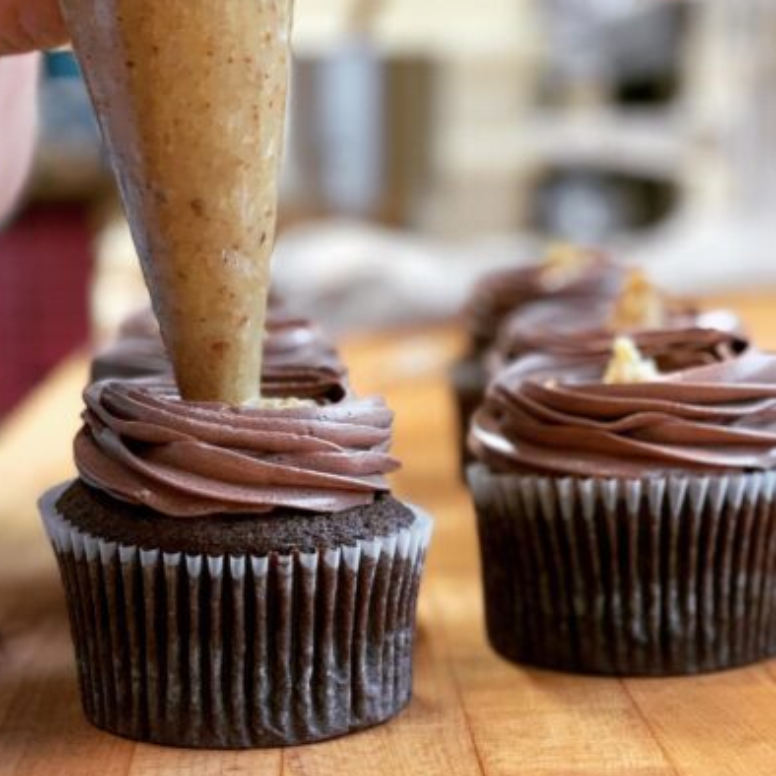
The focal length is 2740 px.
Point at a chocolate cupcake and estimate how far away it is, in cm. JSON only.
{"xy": [237, 570], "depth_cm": 44.9}
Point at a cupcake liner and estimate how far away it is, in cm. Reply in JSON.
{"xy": [241, 637], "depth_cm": 45.5}
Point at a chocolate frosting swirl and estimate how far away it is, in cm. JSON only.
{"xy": [233, 452], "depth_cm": 44.9}
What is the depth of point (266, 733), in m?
0.458
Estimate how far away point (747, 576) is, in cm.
50.4
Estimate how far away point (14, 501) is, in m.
0.667
